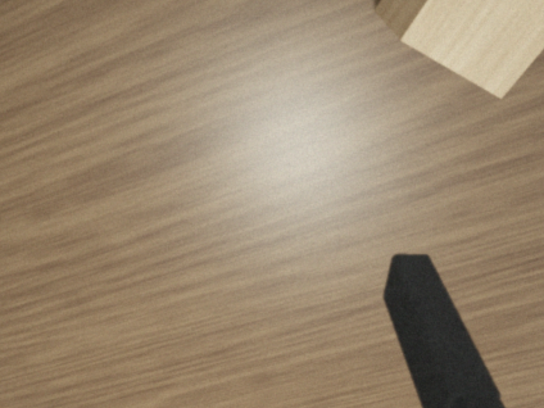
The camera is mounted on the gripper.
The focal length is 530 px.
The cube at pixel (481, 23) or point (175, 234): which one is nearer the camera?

The cube at pixel (481, 23)

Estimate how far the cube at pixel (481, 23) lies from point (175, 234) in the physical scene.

~181mm

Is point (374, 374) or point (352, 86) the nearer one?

Point (352, 86)

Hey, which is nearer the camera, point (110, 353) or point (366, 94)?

Point (366, 94)

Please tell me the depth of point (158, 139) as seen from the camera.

~261mm

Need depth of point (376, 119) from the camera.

~260mm

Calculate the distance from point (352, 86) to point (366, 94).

~8mm

